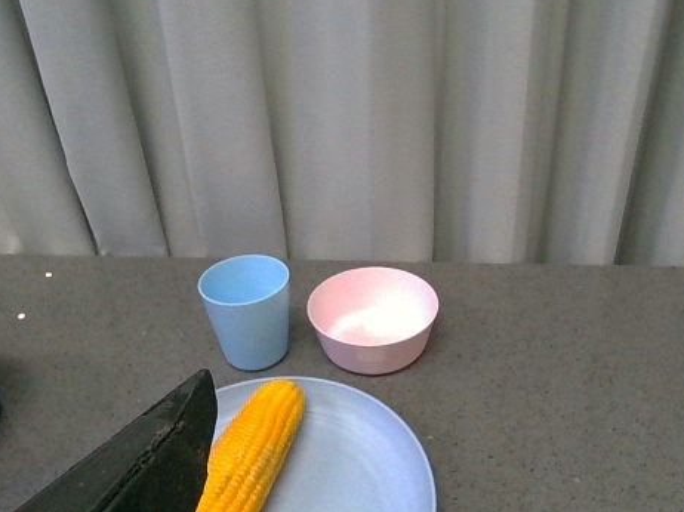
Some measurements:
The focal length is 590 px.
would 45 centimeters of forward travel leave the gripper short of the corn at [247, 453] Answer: nope
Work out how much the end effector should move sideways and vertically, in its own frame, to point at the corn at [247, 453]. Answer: Shift 10.8 centimeters left and 24.0 centimeters down.
